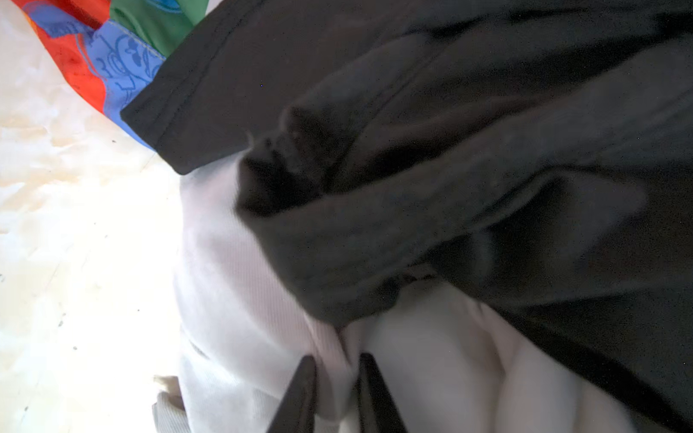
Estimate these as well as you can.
how far is it pixel (471, 335) to pixel (424, 109)
A. 0.109 m B. 0.069 m C. 0.173 m
B
Depth to pixel (424, 109), please.
A. 0.064 m B. 0.092 m
A
Is the separation between pixel (187, 399) and the camera under 0.32 m?
A. No B. Yes
B
How far is pixel (131, 301) away from pixel (187, 399)?
A. 0.072 m B. 0.036 m
A
Report the depth value at pixel (159, 139).
A. 0.035 m B. 0.069 m C. 0.138 m
C
Range to pixel (131, 301)?
A. 0.169 m B. 0.084 m C. 0.042 m
A
What's the z-distance of pixel (471, 335) from the camera?
A. 0.207 m B. 0.094 m
B
Give the depth of pixel (337, 91) relative to the camera.
A. 0.038 m B. 0.064 m
B
